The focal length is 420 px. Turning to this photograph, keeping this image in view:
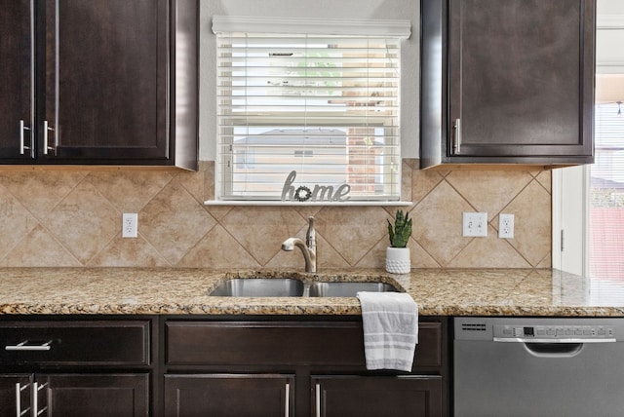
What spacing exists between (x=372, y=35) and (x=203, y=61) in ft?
2.73

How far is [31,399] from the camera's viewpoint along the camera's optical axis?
1.33m

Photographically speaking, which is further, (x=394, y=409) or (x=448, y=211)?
(x=448, y=211)

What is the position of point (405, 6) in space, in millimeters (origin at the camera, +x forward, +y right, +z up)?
(2061, 454, 986)

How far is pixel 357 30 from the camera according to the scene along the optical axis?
204 centimetres

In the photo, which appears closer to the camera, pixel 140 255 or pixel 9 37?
pixel 9 37

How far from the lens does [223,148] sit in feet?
6.84

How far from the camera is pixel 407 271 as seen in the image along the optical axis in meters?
1.92

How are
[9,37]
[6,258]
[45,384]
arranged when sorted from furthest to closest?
[6,258], [9,37], [45,384]

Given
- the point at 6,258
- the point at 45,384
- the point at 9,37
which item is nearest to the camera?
the point at 45,384

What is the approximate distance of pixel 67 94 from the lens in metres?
1.66

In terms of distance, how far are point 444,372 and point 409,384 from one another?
0.39 ft

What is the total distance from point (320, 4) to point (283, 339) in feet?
5.21

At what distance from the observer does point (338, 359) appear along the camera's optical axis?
4.42 feet

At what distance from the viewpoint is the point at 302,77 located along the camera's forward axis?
207cm

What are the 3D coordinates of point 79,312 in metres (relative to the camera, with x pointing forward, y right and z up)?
(1.32, -0.73, -0.32)

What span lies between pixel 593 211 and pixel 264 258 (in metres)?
1.64

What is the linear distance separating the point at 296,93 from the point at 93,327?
53.0 inches

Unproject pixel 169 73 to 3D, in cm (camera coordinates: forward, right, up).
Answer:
(168, -57, 54)

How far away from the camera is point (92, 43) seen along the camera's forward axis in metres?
1.66

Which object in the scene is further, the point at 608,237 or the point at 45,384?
the point at 608,237

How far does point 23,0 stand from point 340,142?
4.69 ft

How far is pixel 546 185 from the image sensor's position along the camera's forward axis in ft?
6.75
